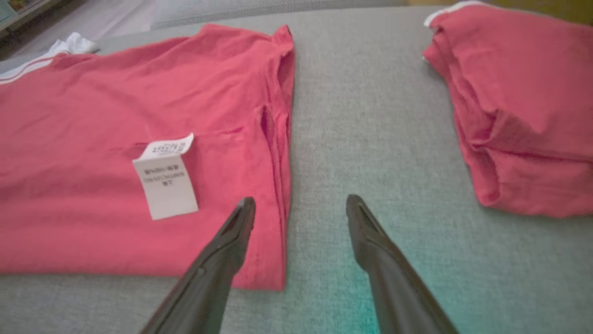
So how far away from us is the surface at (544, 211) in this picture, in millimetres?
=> 107 millimetres
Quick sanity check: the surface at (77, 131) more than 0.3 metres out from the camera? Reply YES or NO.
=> NO
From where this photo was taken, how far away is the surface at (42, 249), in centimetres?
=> 12.7 centimetres
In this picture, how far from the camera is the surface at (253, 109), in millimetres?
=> 159 millimetres
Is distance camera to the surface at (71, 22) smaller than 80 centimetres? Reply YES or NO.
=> NO
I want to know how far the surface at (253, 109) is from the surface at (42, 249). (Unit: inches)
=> 6.1 inches
